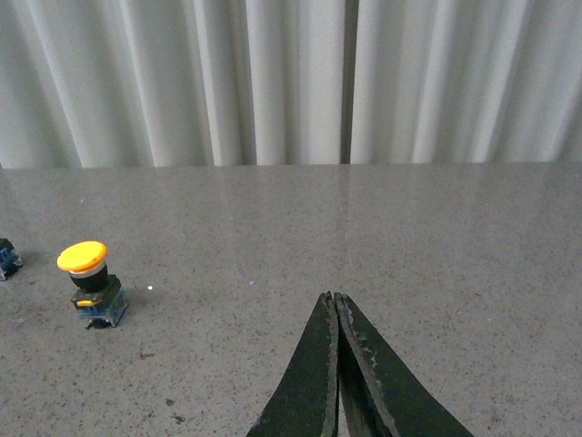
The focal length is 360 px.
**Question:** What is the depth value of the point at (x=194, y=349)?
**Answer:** approximately 12.5 inches

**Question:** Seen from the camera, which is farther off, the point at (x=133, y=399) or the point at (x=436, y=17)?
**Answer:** the point at (x=436, y=17)

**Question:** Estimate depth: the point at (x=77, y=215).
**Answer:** approximately 20.9 inches

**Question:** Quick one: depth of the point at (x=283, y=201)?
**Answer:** approximately 21.8 inches

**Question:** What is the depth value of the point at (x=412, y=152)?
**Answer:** approximately 26.9 inches

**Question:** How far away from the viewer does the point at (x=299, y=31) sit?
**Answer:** approximately 23.5 inches

